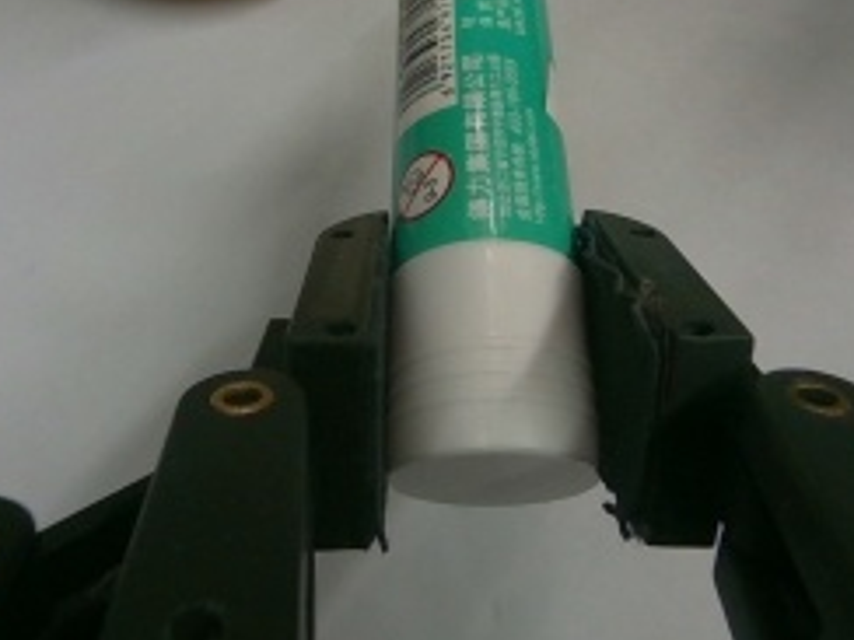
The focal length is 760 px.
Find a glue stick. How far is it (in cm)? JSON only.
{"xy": [491, 438], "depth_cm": 7.3}
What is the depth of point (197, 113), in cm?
18.2
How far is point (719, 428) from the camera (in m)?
0.071
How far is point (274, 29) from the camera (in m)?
0.195
